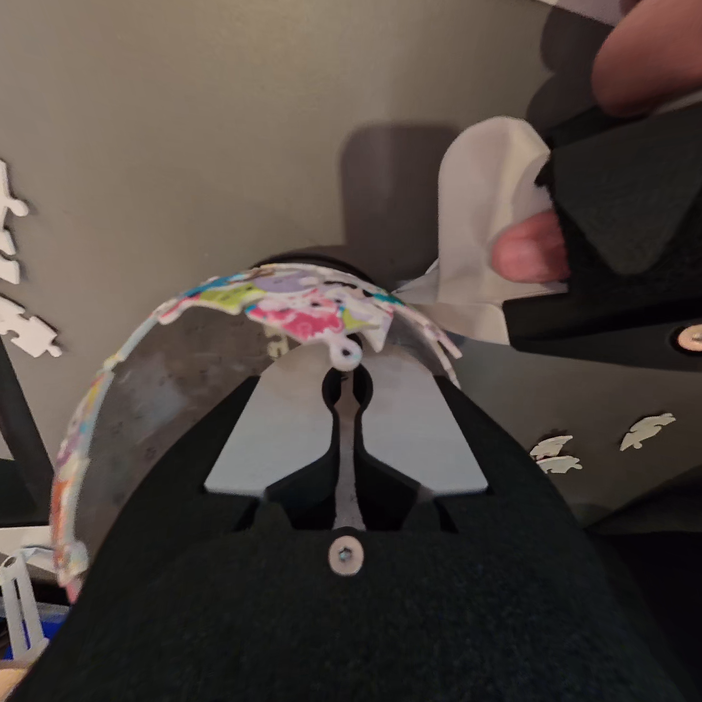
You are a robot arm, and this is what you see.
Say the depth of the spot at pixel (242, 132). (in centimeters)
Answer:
10.4cm
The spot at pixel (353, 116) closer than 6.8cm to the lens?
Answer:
No
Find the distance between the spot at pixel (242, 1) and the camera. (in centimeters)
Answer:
8.4cm
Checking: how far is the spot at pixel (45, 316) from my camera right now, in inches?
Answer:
5.9in
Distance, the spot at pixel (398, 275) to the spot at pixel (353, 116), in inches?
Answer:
2.5in
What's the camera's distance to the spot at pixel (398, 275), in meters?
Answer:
0.141m
